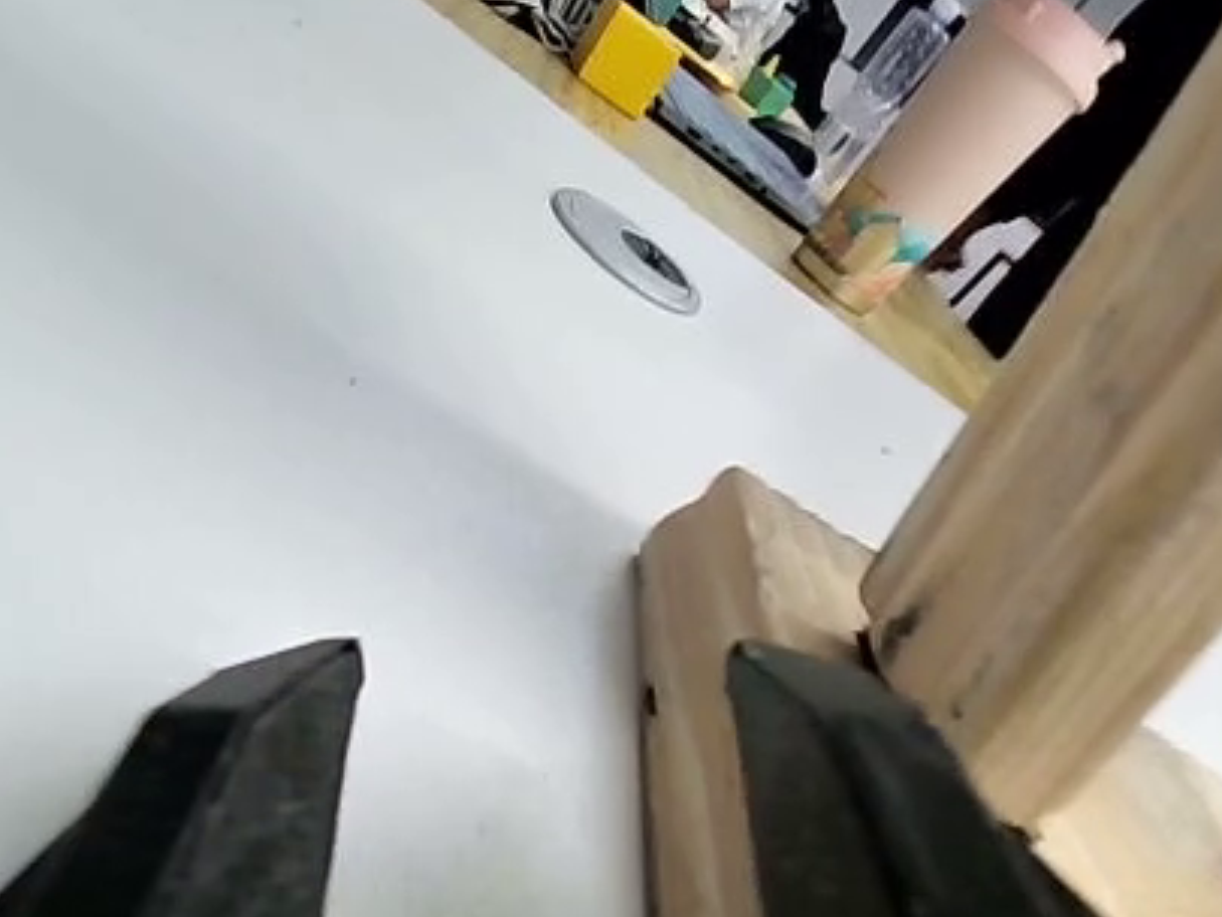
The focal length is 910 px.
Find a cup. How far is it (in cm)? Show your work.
Position in the image: (1021, 70)
Edges: (902, 114), (996, 185)
Span in pixels = sqrt((996 - 902)**2 + (185 - 114)**2) = 118 px
Actual span ~ 7.0 cm
Distance from the camera = focal length * actual span / span in pixels = 910 * 7.0 / 118 = 54.0 cm
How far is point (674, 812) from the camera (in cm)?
12.7
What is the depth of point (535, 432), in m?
0.186
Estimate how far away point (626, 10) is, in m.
0.534
